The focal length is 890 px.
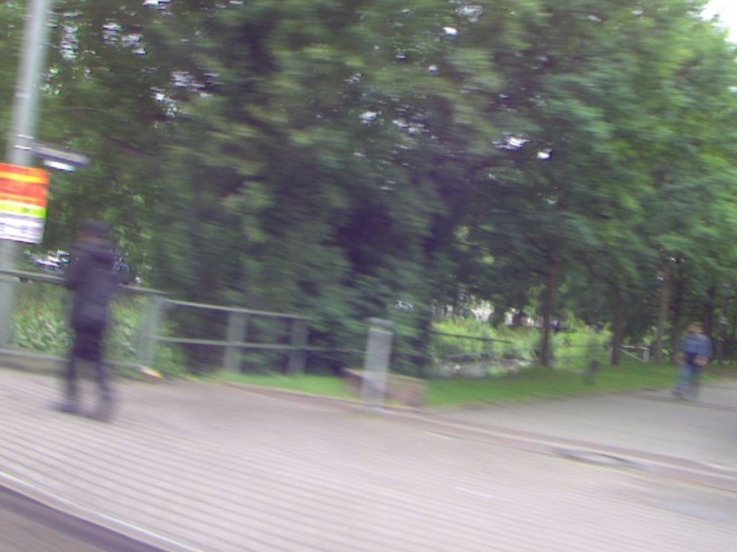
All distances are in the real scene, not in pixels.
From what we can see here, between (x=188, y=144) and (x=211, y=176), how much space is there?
663 millimetres

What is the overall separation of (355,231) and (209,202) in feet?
18.2

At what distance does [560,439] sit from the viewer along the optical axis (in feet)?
34.5

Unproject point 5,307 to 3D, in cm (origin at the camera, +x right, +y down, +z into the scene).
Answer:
(-410, 35, 984)

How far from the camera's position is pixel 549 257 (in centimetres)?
2655

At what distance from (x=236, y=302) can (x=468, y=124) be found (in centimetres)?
474

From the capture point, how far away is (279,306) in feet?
45.1

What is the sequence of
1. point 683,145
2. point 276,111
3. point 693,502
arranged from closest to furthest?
point 693,502 < point 276,111 < point 683,145

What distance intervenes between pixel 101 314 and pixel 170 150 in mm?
6518

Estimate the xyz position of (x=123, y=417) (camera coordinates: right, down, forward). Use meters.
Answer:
(-2.17, 1.21, 7.74)

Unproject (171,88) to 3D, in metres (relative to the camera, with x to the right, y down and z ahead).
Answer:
(-2.85, -2.60, 12.72)

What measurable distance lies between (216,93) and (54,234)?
14.2 ft

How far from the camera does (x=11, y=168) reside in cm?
1042

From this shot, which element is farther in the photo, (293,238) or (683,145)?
(683,145)

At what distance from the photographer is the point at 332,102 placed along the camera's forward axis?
502 inches

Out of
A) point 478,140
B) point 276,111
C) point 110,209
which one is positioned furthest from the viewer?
point 110,209

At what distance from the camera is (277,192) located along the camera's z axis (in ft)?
43.5

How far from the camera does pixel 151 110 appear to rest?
532 inches

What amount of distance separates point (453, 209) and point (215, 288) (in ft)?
32.8

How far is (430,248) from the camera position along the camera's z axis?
20449 millimetres

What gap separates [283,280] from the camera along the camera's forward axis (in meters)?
13.4

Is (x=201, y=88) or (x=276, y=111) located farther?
(x=201, y=88)
